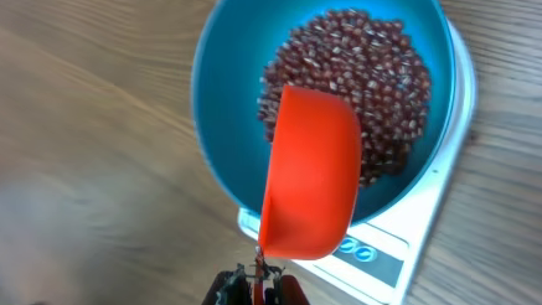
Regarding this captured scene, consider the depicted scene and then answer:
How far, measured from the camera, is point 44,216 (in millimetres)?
592

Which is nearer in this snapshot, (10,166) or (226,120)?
(226,120)

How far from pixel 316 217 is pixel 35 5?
64.3 centimetres

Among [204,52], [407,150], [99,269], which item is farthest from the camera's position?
[99,269]

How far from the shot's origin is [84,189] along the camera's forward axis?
0.530 m

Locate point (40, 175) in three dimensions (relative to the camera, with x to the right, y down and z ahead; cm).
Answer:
(-34.4, 3.4, 59.6)

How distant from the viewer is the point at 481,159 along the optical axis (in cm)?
26.9

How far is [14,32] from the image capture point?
2.066 feet

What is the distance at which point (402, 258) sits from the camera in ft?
0.920

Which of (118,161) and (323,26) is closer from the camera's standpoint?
(323,26)

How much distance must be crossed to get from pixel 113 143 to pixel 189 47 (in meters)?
0.165

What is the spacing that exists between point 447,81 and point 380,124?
53 millimetres

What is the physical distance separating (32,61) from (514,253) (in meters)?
0.651

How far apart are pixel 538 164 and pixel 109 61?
0.456 metres

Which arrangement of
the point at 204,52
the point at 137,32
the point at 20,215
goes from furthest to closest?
the point at 20,215 > the point at 137,32 > the point at 204,52

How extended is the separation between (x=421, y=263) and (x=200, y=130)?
186 mm

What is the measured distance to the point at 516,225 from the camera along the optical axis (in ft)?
0.851

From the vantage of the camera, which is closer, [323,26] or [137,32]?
[323,26]

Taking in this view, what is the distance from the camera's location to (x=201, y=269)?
417 millimetres

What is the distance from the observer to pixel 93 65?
1.681 feet

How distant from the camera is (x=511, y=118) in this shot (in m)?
0.259

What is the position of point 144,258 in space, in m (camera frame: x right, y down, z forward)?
(-0.147, 0.123, 0.468)

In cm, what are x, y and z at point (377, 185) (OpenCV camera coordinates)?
(6.8, 2.1, 25.8)
